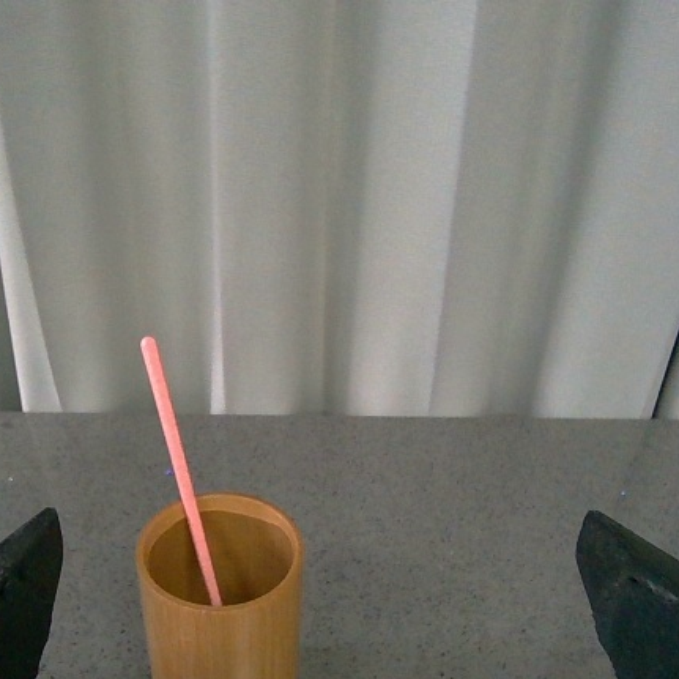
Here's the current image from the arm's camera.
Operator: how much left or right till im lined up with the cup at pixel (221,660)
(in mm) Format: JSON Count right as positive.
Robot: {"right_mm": -24}
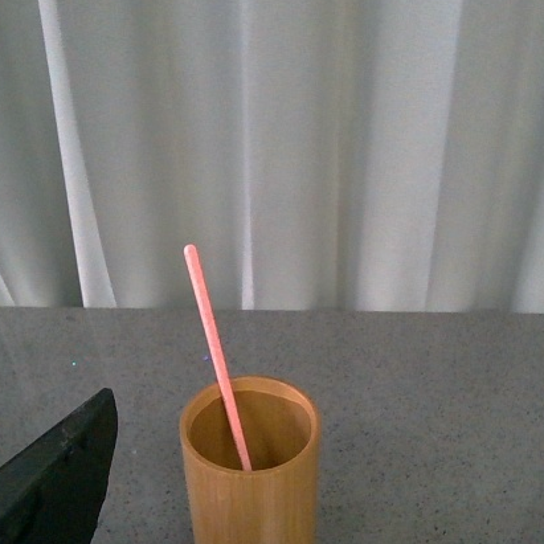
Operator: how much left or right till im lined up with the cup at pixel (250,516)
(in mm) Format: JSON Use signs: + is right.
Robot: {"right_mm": -24}
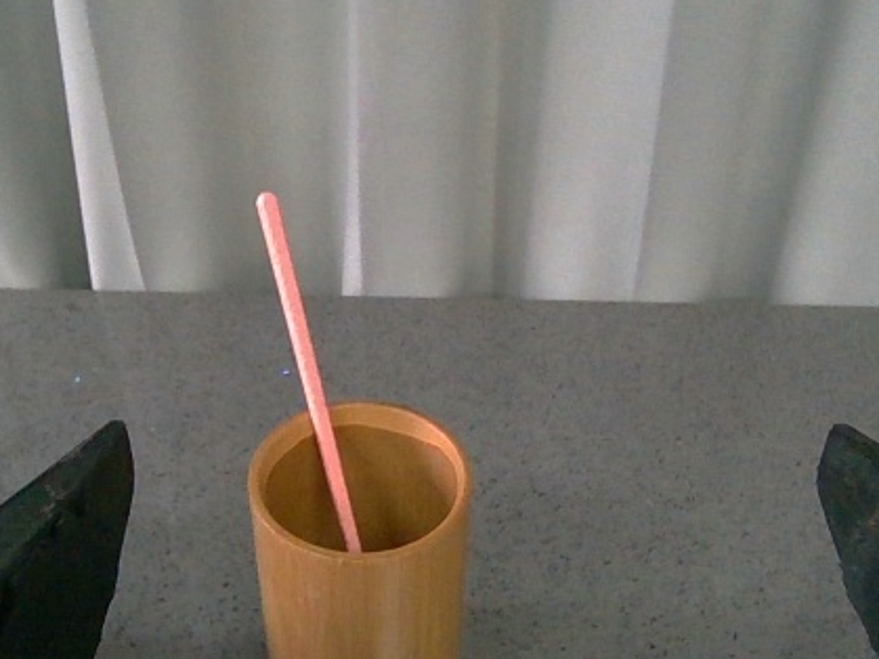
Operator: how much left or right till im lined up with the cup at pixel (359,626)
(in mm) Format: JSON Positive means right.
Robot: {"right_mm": -19}
